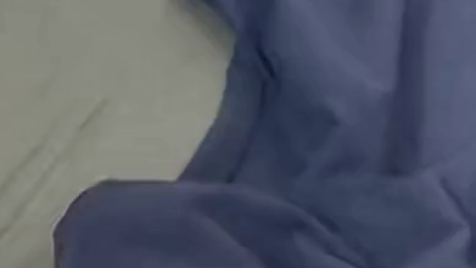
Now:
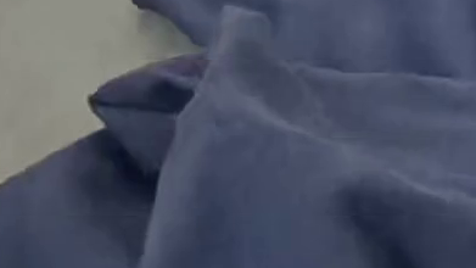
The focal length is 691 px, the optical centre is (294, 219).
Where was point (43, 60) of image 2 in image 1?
[80, 13]
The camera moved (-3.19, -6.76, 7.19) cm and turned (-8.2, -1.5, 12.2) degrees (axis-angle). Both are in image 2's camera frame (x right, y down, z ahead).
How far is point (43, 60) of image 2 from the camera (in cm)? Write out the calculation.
Match in image 1: (80, 13)
Lens distortion: too large to triangulate
Depth ≈ 25.9 cm
